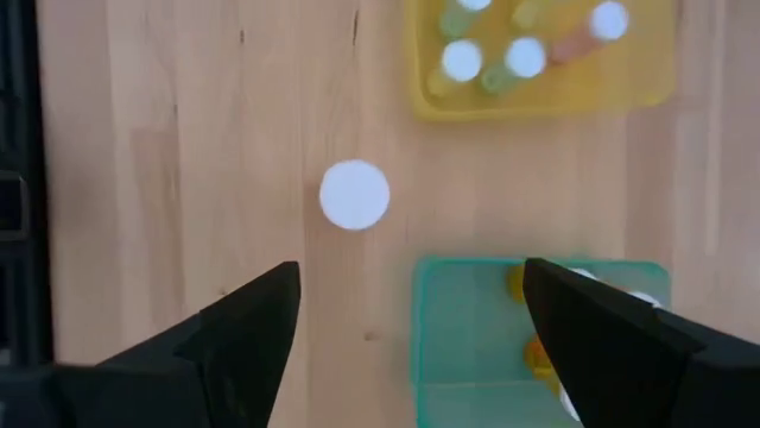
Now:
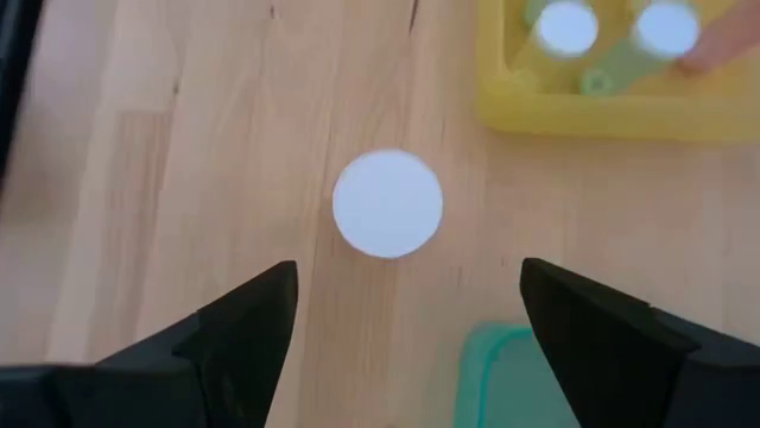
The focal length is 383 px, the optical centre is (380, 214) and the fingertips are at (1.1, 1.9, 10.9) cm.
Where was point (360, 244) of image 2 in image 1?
[342, 225]
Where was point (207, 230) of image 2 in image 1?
[222, 217]
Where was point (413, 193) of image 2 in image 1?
[371, 187]
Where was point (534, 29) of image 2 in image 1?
[442, 60]
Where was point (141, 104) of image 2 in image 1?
[149, 122]
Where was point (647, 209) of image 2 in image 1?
[530, 167]
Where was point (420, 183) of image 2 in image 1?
[374, 182]
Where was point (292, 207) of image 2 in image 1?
[283, 193]
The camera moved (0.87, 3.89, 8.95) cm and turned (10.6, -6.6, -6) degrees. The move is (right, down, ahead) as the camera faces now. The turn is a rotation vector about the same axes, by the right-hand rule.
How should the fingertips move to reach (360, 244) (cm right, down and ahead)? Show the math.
Same point in image 1: (342, 225)
Lens distortion: small
Without the rotation = (342, 225) rotated by (-10.6, 6.6, 6) degrees = (381, 295)
Parallax in y = 295 - 244 = 51 px
Pixels from centre = 295 - 214 = 81 px
Depth = (focal length · move down - pixels from centre · move ahead) / parallax = (383 · 3.89 - 81 · 8.95) / 51 = (1489.87 - 724.95) / 51 = 764.92 / 51 = 15.0 cm
Right of the camera = (x - centre x) · depth / focal length = (360 - 380) · 15.0 / 383 = -0.8 cm
Down from the camera = (y - centre y) · depth / focal length = (244 - 214) · 15.0 / 383 = 1.2 cm
From the fingertips = (right, down, depth) - fingertips = (-0.8, 1.2, 15.0) - (1.1, 1.9, 10.9) = (-1.9, -0.7, 4.1) cm
Is that point where the fingertips would close? no
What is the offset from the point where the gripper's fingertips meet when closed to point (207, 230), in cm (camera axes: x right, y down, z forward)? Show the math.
Same point in image 1: (222, 217)
Lens distortion: small
Without the rotation = (222, 217) rotated by (-10.6, 6.6, 6) degrees = (267, 273)
Parallax in x = 267 - 207 = 60 px
Pixels from centre = 267 - 380 = -113 px
Depth = (focal length · move right - pixels from centre · move ahead) / parallax = (383 · 0.87 - (-113) · 8.95) / 60 = (333.21 - (-1011.35)) / 60 = 1344.56 / 60 = 22.4 cm
Right of the camera = (x - centre x) · depth / focal length = (207 - 380) · 22.4 / 383 = -10.1 cm
Down from the camera = (y - centre y) · depth / focal length = (230 - 214) · 22.4 / 383 = 0.9 cm
From the fingertips = (right, down, depth) - fingertips = (-10.1, 0.9, 22.4) - (1.1, 1.9, 10.9) = (-11.2, -1.0, 11.5) cm
Is that point where the fingertips would close? no
